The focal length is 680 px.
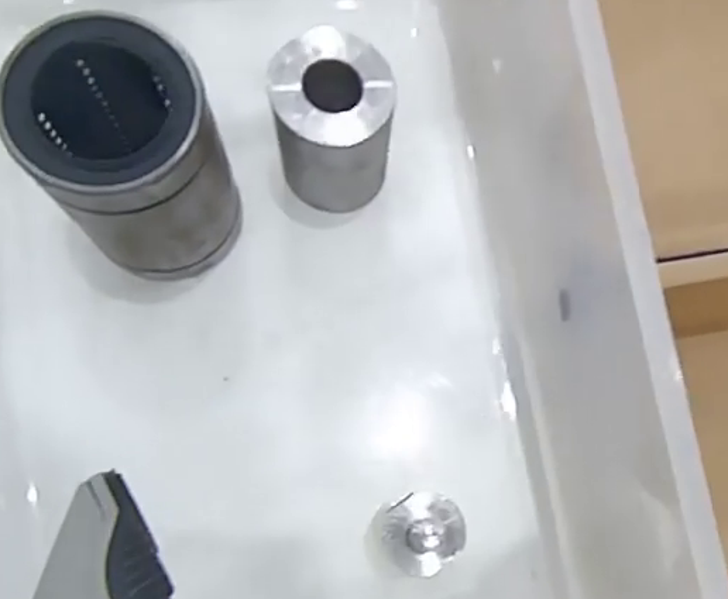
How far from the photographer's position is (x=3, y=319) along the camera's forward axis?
0.830 ft

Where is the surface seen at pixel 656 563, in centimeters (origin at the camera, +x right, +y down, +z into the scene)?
(7.6, 7.0, 16.1)

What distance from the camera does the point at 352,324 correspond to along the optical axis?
257 millimetres

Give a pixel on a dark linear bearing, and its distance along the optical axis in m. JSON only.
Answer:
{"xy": [117, 136], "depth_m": 0.237}

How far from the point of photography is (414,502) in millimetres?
238

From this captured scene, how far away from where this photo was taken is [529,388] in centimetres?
24.9

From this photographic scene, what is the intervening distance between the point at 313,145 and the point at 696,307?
0.441 ft

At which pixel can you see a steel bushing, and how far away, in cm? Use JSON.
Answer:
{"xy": [329, 124], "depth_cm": 22.1}

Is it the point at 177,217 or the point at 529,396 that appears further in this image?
the point at 529,396

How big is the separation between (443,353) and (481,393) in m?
0.021

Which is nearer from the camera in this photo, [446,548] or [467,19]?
[446,548]

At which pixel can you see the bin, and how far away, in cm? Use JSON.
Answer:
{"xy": [608, 278], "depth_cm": 17.4}

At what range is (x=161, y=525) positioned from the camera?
23.5 cm

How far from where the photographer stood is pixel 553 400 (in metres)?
0.231

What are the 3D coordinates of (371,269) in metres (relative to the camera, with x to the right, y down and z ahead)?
(0.001, -0.010, 0.263)

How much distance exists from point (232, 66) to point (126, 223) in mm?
98

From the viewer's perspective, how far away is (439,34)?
0.949 ft

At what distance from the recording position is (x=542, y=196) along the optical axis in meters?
0.219

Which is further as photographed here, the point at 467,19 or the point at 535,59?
the point at 467,19

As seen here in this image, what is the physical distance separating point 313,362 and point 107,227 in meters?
0.078
